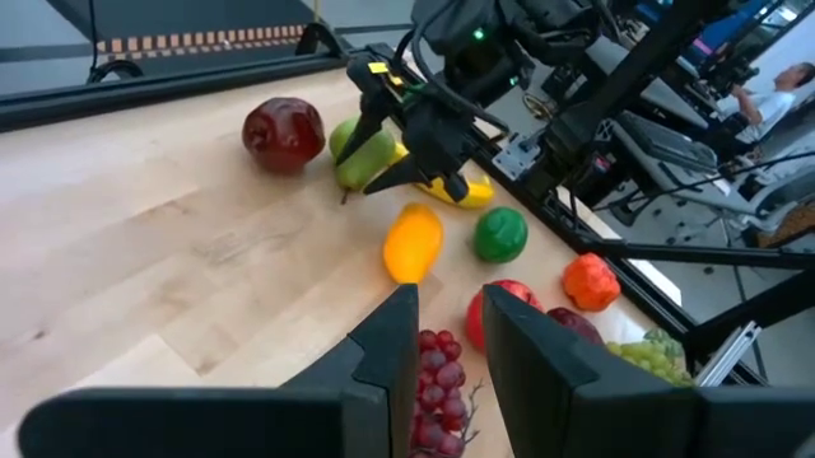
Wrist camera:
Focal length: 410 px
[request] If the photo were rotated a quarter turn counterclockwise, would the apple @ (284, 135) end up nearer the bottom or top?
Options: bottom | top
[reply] bottom
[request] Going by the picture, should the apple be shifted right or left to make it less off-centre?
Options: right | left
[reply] right
